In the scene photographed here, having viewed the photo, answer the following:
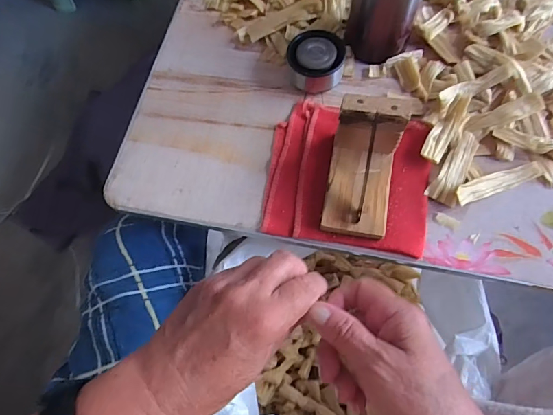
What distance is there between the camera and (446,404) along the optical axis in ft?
0.698

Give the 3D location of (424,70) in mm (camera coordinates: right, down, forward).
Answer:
(170, -158, 449)

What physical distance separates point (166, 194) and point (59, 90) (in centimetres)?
91.4

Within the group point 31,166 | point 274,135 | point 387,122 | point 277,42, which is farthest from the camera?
point 31,166

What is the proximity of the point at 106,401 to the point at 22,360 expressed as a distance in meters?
0.784

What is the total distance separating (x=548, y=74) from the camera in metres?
0.426

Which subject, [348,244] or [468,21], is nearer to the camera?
[348,244]

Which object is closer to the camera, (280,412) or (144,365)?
(144,365)

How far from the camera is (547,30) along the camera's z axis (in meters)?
0.470

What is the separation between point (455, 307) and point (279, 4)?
17.20 inches

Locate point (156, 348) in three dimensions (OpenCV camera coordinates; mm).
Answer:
(-73, 86, 239)

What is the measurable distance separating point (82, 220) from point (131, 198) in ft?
1.892

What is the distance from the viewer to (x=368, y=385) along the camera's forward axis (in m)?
0.229

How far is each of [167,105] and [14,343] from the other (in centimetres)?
71.7

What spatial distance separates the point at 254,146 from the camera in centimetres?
43.5

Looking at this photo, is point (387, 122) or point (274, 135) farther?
point (274, 135)

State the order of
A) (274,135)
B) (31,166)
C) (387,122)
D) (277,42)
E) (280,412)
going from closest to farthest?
(387,122), (274,135), (277,42), (280,412), (31,166)

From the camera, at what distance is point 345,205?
37.7cm

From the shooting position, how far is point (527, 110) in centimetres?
40.6

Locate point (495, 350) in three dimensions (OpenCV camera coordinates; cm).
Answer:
(25.6, 16.7, 45.5)

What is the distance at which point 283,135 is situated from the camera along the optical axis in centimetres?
43.4

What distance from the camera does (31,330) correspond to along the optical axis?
85.8 cm

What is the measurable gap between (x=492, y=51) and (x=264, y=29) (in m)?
0.264
